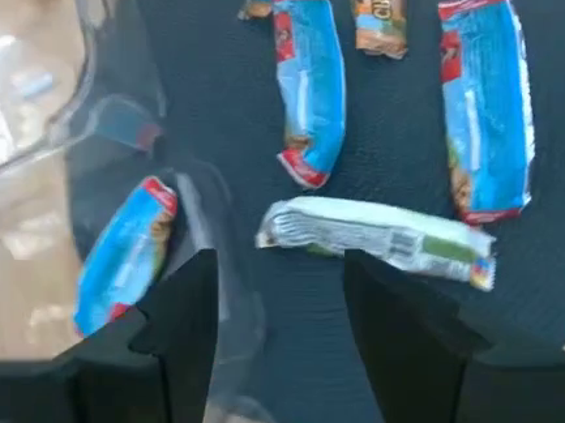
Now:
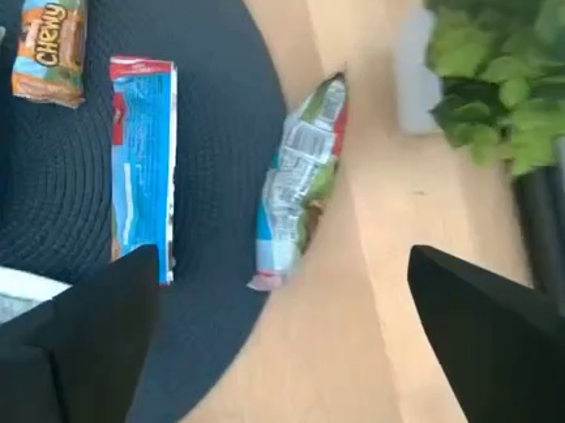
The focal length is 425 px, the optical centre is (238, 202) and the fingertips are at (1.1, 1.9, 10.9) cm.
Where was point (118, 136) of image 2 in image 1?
[453, 71]
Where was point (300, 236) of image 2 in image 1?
out of view
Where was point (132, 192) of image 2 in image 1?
[478, 117]
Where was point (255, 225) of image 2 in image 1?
out of view
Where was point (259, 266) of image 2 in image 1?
out of view
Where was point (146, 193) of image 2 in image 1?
[493, 116]
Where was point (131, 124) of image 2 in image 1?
[470, 55]
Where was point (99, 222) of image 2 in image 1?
[431, 156]
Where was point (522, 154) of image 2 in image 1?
out of view
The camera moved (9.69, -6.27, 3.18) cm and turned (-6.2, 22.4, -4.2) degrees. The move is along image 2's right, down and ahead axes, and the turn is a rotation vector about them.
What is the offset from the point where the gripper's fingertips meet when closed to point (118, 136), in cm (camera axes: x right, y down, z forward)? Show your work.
Match in image 1: (453, 71)
Lens distortion: small
With the camera's turn undone = (453, 71) rotated by (6.2, -22.4, 4.2) degrees = (285, 46)
Disparity in x = 285 - 118 = 167 px
Pixels from centre = 285 - 238 = 47 px
Depth = (focal length · move right - pixels from centre · move ahead) / disparity = (425 · 9.69 - 47 · 3.18) / 167 = (4118.25 - 149.46) / 167 = 3968.79 / 167 = 23.8 cm
Right of the camera = (x - centre x) · depth / focal length = (118 - 238) · 23.8 / 425 = -6.7 cm
Down from the camera = (y - centre y) · depth / focal length = (136 - 202) · 23.8 / 425 = -3.7 cm
Offset = (right, down, depth) - fingertips = (-6.7, -3.7, 23.8) - (1.1, 1.9, 10.9) = (-7.8, -5.6, 12.9) cm
Would closing now pinch that exact spot? no
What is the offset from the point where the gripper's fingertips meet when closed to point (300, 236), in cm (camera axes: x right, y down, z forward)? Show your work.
Match in image 1: out of view, so can't triangulate
Estimated depth ≈ 23.9 cm
Right of the camera = (x - centre x) · depth / focal length = (300 - 238) · 23.9 / 425 = 3.5 cm
Down from the camera = (y - centre y) · depth / focal length = (236 - 202) · 23.9 / 425 = 1.9 cm
Offset = (right, down, depth) - fingertips = (3.5, 1.9, 23.9) - (1.1, 1.9, 10.9) = (2.4, 0.0, 13.0) cm
Would closing now pinch that exact spot? no
